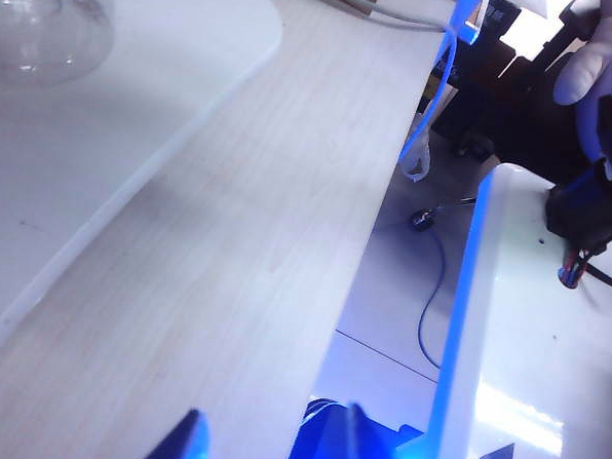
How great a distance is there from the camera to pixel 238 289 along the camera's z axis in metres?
0.305

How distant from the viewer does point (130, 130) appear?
27.0cm

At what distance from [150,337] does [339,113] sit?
0.810 feet

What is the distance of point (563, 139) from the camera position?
1.010 meters

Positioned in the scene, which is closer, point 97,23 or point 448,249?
point 97,23

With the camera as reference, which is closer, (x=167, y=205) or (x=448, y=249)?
(x=167, y=205)

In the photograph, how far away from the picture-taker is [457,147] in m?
1.574

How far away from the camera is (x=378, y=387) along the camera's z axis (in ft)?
3.627

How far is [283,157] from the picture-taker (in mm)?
370

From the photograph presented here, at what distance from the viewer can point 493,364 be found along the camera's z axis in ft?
1.104

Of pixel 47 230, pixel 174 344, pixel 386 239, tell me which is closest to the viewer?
pixel 47 230

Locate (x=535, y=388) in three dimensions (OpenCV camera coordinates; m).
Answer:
(0.168, 0.117, 0.337)

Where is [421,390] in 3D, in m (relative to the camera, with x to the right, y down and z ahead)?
(0.284, 0.396, 1.135)

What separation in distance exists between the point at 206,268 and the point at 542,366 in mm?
259

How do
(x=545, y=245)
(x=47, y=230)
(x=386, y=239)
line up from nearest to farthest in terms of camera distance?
(x=47, y=230)
(x=545, y=245)
(x=386, y=239)

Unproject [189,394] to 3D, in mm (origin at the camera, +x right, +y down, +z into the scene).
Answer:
(-66, 93, 266)

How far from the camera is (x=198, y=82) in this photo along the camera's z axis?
0.302 metres

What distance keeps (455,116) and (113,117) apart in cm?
139.7

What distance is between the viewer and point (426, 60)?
492 millimetres

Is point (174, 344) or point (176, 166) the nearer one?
point (174, 344)

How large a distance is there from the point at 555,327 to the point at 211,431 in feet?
0.910

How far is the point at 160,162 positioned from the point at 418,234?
46.00 inches

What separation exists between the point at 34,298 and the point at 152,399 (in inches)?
3.32
